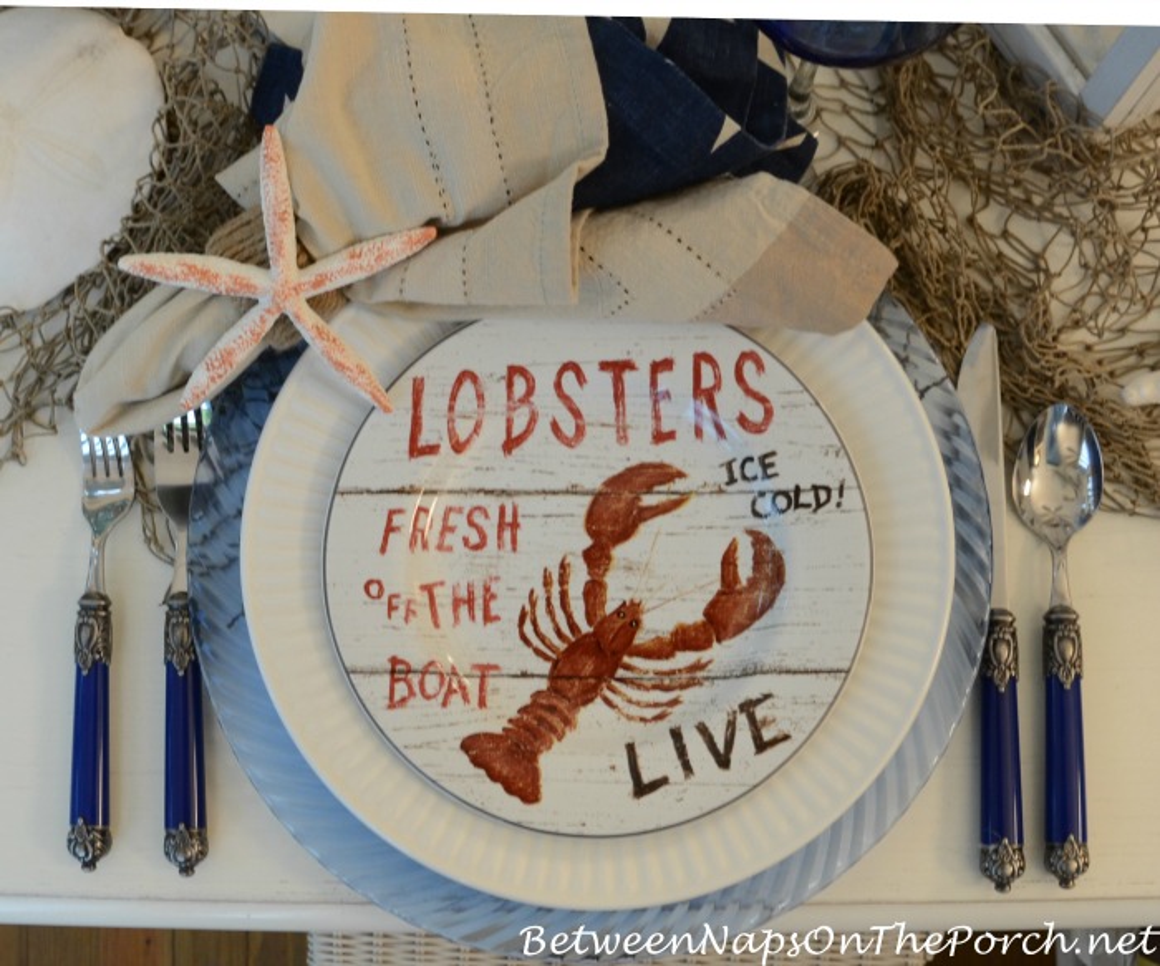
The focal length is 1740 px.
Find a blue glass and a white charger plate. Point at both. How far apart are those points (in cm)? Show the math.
Blue glass: pixel (494, 912), depth ≈ 68.4 cm
White charger plate: pixel (645, 855), depth ≈ 67.0 cm
Difference in the image plane ≈ 6.4 cm
Depth difference = 68.4 - 67.0 = 1.4 cm
Total distance = sqrt(difference in the image plane^2 + depth difference^2) = sqrt(6.4^2 + 1.4^2) = 6.6 cm
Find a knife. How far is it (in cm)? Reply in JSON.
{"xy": [998, 627], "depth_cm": 71.1}
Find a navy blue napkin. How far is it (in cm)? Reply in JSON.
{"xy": [653, 106], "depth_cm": 67.9}
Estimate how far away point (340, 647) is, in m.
0.680
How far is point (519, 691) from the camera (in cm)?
68.5
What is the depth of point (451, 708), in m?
0.681
